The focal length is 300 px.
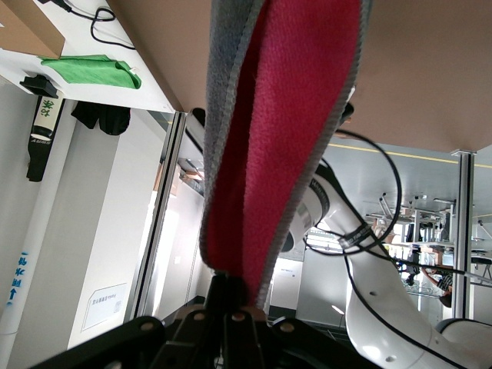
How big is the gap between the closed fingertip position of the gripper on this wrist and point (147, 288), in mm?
1054

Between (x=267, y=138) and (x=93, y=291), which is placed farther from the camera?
(x=93, y=291)

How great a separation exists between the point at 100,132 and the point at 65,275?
3.819 ft

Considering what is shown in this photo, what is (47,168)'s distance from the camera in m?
2.265

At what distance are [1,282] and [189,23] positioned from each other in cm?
245.2

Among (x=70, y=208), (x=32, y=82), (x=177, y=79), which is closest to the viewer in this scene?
(x=177, y=79)

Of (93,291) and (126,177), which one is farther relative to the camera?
(126,177)

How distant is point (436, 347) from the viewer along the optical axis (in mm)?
444

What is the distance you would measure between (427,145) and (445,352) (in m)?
0.888

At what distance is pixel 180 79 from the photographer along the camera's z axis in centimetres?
96.5

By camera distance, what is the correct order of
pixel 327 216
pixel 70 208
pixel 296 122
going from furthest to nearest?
pixel 70 208 > pixel 327 216 > pixel 296 122

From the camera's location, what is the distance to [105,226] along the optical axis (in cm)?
246.4

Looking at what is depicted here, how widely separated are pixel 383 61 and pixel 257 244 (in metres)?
0.730

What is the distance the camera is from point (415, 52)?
66.5cm

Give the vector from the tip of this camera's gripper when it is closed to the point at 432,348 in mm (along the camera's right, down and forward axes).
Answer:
(287, 184, 277)

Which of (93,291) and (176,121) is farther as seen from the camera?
(93,291)

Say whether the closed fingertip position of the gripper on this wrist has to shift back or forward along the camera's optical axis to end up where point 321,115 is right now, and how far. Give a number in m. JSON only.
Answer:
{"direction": "back", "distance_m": 0.022}

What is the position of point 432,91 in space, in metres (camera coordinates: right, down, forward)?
(0.495, -0.254, 0.792)

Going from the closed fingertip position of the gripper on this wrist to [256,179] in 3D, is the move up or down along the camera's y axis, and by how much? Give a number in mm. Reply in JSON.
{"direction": "up", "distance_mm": 63}

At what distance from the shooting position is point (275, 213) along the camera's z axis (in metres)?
0.146

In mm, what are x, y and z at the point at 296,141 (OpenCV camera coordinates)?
(23, -21, 143)

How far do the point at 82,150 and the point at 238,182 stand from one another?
2.665 meters

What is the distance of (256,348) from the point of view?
9.3cm

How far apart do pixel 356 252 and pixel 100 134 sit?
2478 mm

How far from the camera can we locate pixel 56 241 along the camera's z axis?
2.300m

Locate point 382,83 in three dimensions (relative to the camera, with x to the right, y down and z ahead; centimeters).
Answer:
(36.4, -27.5, 80.1)

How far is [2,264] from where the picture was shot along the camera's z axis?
2.213 metres
